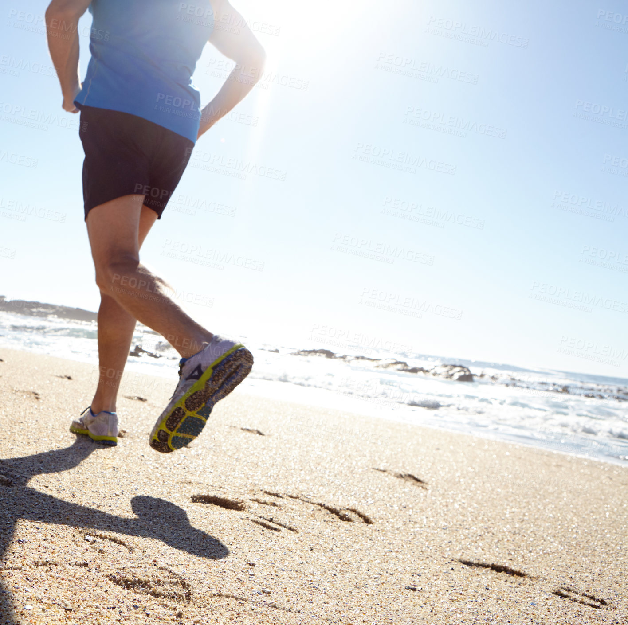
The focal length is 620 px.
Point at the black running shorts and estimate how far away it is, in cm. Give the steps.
Location: (129, 158)
Edge pixels: (80, 138), (179, 176)
Apparent span = √((179 − 80)² + (176 − 138)²) = 106 px
Physical span ≈ 30.2 cm
Depth = focal length × physical span ÷ apparent span = 620 × 30.2 ÷ 106 = 176.6 cm
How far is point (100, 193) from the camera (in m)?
1.728
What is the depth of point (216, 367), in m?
1.550
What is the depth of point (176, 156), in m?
1.912
